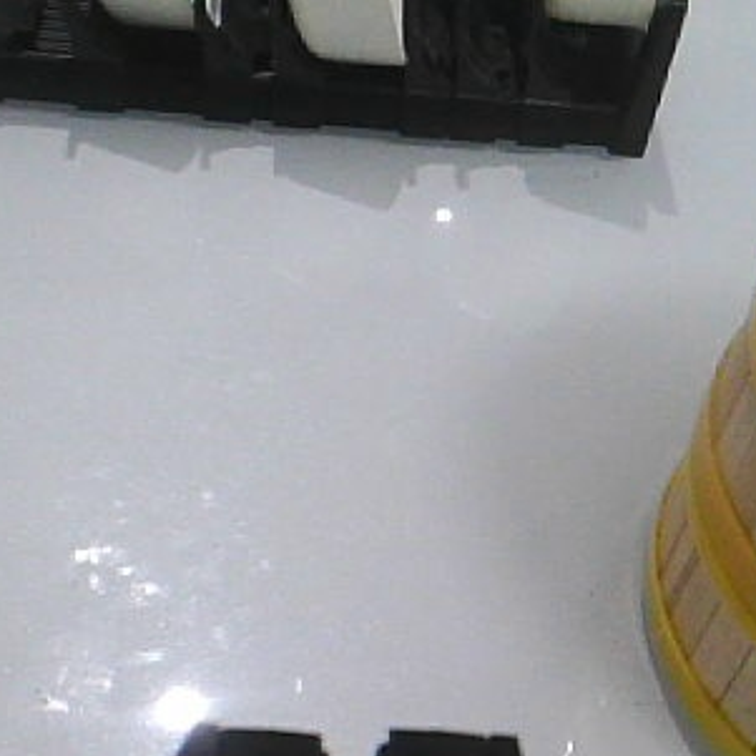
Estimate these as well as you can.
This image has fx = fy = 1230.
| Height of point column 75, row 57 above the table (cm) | 2.4 |
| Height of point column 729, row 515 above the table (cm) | 7.5 |
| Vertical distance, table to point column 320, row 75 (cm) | 2.6 |
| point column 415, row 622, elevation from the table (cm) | 0.0 |
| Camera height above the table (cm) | 35.0 |
